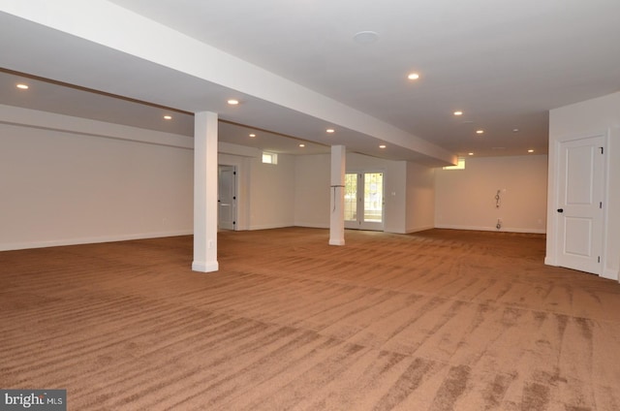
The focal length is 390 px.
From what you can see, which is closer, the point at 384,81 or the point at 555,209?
the point at 384,81

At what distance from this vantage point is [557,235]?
265 inches

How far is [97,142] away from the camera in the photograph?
898 centimetres

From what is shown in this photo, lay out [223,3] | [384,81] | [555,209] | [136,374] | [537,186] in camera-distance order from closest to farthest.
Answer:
[136,374] < [223,3] < [384,81] < [555,209] < [537,186]

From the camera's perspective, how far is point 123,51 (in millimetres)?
3512

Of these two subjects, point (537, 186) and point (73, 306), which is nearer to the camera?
point (73, 306)

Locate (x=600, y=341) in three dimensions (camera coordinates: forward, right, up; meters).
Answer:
(3.13, 2.33, -1.09)

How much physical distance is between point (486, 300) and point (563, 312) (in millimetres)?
711

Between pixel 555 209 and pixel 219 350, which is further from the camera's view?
pixel 555 209

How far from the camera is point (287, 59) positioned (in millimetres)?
4648

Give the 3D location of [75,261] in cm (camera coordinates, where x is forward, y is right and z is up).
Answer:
(658, -396, -94)

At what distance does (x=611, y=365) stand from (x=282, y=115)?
487cm

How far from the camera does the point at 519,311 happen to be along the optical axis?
3924 mm

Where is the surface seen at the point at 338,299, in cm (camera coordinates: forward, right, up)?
(437, 32, -105)

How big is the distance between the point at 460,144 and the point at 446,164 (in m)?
2.28

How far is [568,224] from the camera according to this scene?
6559mm

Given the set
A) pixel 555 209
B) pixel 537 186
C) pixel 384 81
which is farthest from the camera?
pixel 537 186

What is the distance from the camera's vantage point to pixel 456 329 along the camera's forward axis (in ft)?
11.1

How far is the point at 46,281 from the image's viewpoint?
199 inches

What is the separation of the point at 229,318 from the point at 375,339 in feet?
4.54

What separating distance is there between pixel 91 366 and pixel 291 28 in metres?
3.29

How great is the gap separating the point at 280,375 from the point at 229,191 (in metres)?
10.7

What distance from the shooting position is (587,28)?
3699mm
